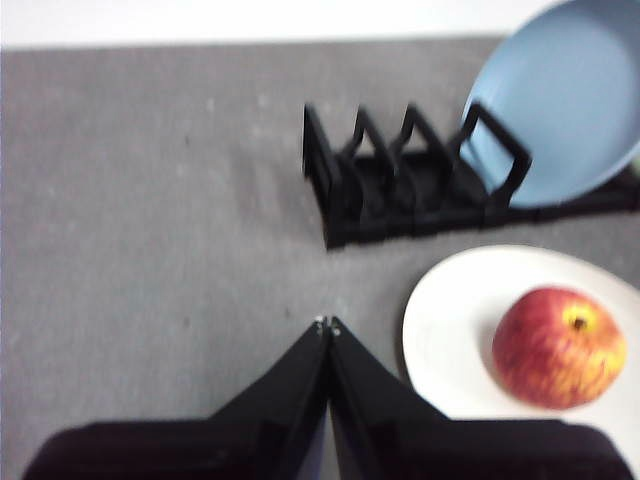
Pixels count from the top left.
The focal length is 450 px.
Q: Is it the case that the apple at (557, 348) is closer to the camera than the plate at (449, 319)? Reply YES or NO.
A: YES
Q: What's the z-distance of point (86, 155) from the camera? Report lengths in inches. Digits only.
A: 18.4
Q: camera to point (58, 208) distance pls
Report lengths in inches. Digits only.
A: 16.2
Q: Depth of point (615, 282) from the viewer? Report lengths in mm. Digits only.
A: 359
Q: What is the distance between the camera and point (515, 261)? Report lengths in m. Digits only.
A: 0.374
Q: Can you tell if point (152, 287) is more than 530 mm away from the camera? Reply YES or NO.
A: NO
